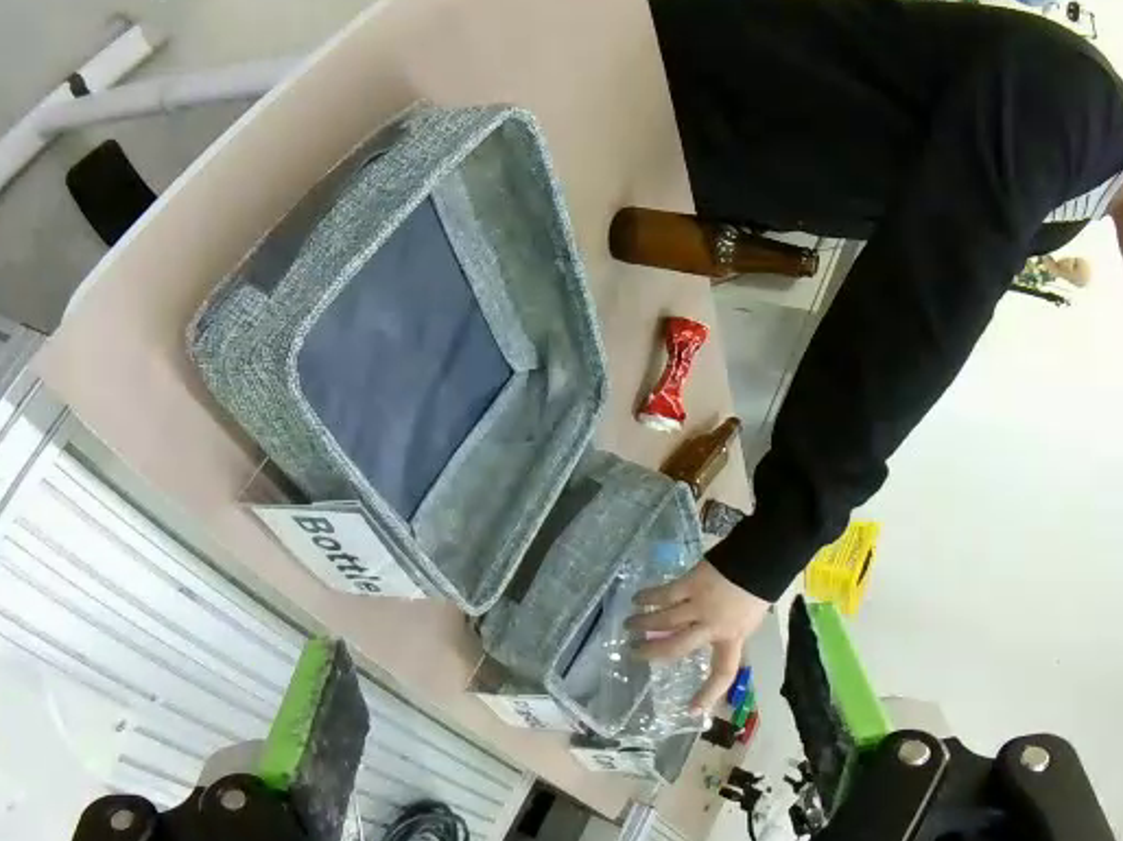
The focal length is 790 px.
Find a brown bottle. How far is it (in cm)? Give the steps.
Location: (693, 245)
Endpoints: (708, 277), (718, 221)
Span in the image = √((718 - 708)² + (277 - 221)²) = 57 px
Actual span ≈ 5.1 cm
Depth = focal length × actual span / span in the image = 790 × 5.1 / 57 = 70.7 cm
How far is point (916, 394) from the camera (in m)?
0.646
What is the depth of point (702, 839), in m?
2.765
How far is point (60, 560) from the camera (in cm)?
47.3
